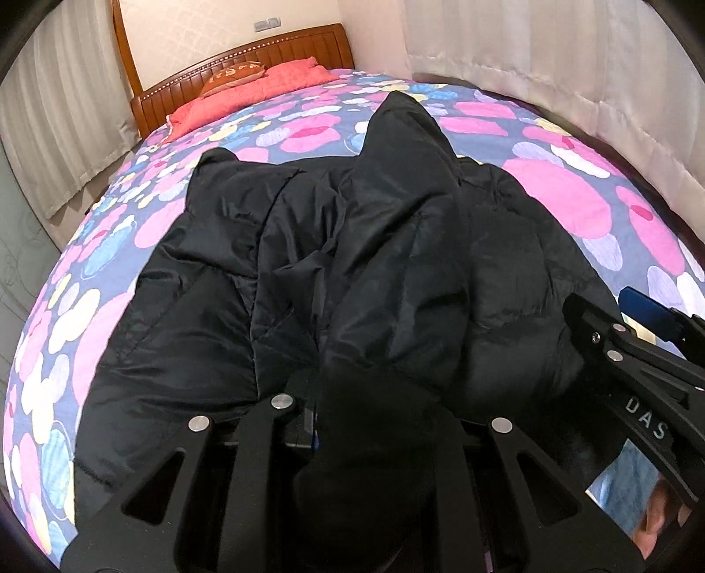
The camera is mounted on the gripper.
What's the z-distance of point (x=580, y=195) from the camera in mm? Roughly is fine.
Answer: ~244 mm
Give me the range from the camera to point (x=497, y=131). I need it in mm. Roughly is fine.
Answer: ~384 mm
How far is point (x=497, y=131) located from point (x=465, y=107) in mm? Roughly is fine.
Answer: ~179 mm
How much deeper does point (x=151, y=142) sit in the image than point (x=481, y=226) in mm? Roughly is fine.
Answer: ~914 mm
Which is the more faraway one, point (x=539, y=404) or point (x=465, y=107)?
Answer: point (x=465, y=107)
